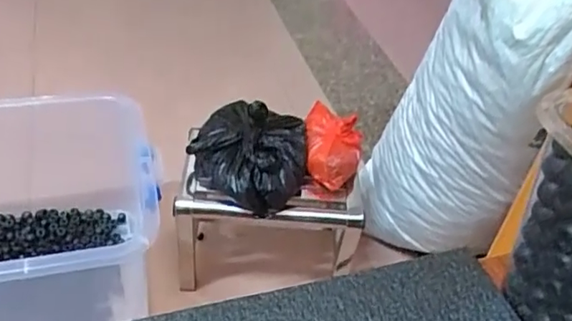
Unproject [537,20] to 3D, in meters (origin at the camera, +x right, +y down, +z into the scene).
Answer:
(0.279, -0.155, 0.615)

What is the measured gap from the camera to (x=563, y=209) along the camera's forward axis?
0.293 meters

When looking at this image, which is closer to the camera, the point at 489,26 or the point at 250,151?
the point at 489,26

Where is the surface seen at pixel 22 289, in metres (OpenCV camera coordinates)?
(-0.403, 0.197, 0.850)

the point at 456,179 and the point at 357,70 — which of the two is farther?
the point at 357,70

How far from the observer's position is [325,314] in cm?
33.6

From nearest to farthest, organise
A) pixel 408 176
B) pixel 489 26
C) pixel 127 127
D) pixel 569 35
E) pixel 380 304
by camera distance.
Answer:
pixel 380 304 < pixel 569 35 < pixel 489 26 < pixel 408 176 < pixel 127 127

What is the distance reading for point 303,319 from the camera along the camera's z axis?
1.088ft

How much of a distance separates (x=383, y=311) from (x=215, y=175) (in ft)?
1.750

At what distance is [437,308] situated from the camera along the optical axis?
34.7 cm

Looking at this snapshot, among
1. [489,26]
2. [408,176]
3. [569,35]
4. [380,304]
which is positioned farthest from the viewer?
[408,176]

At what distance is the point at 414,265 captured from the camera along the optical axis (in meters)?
0.370

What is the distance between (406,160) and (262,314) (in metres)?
0.613

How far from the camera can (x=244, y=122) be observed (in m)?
0.886

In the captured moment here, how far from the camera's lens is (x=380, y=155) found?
0.988 m

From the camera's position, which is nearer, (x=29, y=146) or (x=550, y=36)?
(x=550, y=36)

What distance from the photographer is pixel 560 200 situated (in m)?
0.294

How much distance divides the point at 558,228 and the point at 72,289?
29.98 inches

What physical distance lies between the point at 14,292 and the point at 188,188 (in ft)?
1.008

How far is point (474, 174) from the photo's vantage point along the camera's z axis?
0.819m

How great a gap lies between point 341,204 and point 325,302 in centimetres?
55.0

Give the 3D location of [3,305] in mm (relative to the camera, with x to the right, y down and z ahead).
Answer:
(-435, 224, 856)

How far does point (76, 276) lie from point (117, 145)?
376 mm
